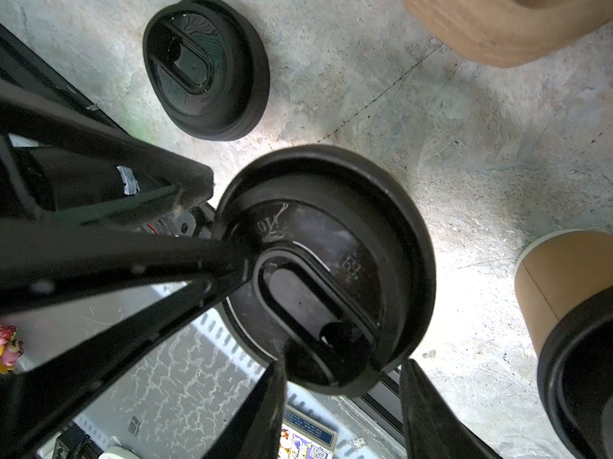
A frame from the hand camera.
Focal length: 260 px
<question>For the next grasp on the brown cup @ 572,263, shift left or shift right?</question>
<answer>right</answer>
<question>In the camera's picture, would you move the gripper up or down to point at the brown cup @ 572,263?</question>
<answer>up</answer>
<question>With 0.02 m more along my pointing direction, would I still be short of the brown cup @ 572,263? Yes or no?</question>
<answer>yes</answer>
